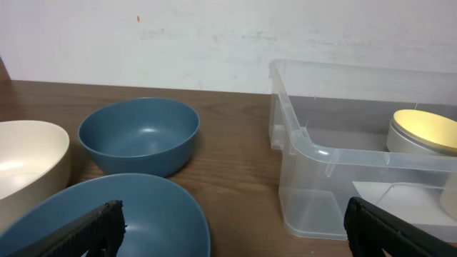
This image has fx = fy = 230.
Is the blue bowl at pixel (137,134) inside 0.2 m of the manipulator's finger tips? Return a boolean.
False
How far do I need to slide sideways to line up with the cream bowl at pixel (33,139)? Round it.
Left: 0.28 m.
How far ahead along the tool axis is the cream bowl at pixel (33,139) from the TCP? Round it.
0.21 m.
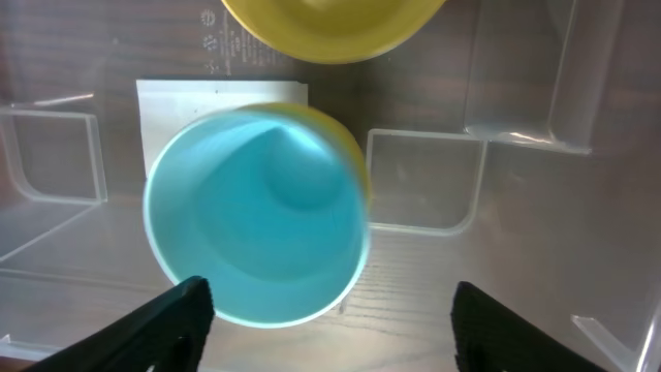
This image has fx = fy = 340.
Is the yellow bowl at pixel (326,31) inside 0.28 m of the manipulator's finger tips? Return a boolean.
True
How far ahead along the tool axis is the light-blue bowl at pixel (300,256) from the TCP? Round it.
0.07 m.
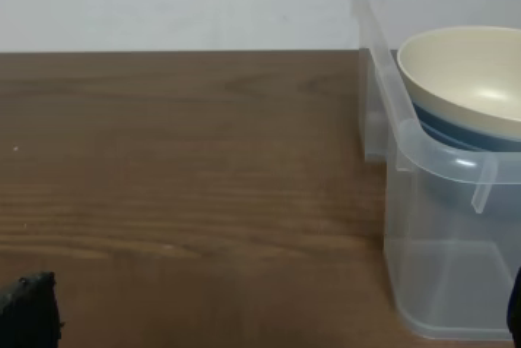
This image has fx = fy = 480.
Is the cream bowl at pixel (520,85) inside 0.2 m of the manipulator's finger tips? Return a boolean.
False
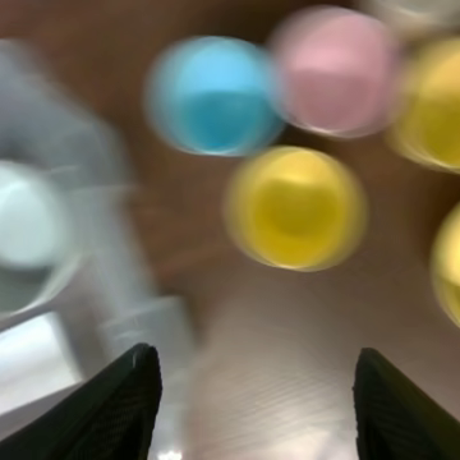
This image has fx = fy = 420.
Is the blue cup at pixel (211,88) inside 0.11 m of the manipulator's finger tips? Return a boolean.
False
